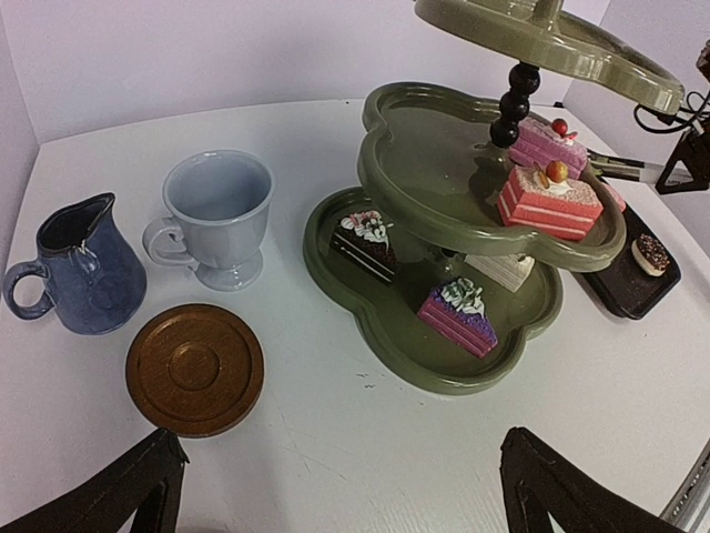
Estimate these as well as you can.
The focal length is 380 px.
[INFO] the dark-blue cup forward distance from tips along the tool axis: 14 centimetres.
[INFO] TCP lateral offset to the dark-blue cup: Left: 20 centimetres.
